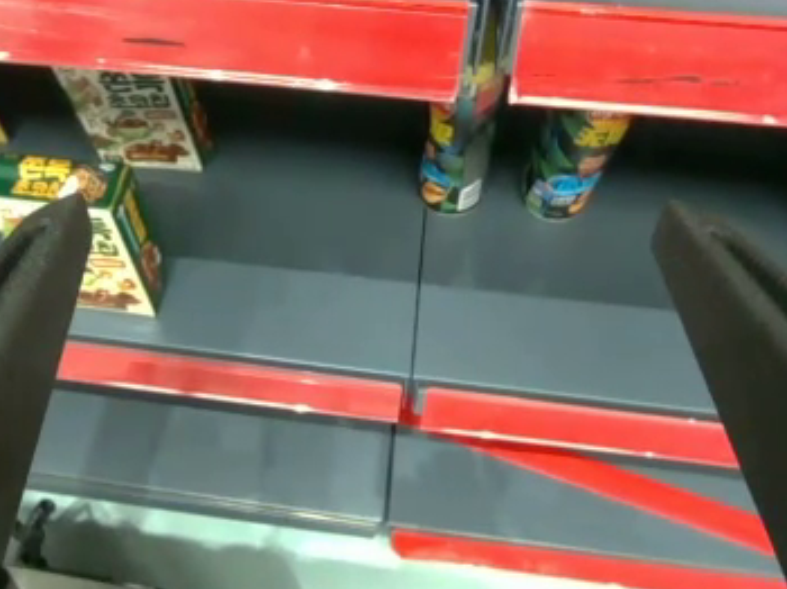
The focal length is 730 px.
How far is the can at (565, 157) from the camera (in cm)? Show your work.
Actual size ~ 6.2 cm
Edges: (539, 143), (602, 177)
Size in the image = sqrt((602 - 539)**2 + (177 - 143)**2) = 72 px
Depth = focal length * actual size / size in the image = 730 * 6.2 / 72 = 62.9 cm
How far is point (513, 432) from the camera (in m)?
0.618
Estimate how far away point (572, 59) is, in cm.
29.3
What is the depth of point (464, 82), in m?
0.303
